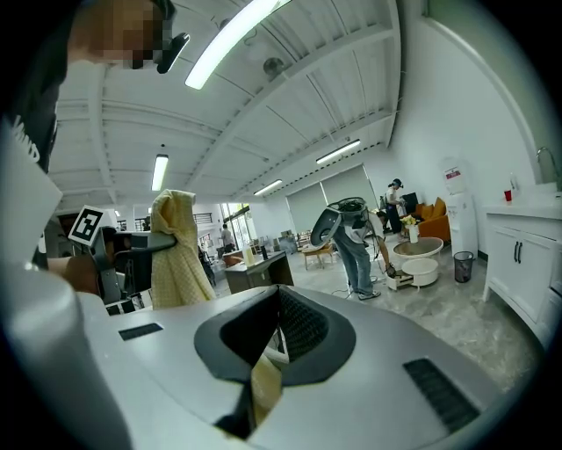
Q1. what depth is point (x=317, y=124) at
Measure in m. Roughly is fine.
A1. About 2.3 meters

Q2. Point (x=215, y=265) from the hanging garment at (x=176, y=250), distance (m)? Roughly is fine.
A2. About 4.6 meters

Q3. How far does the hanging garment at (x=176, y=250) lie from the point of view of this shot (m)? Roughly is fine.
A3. About 0.2 meters

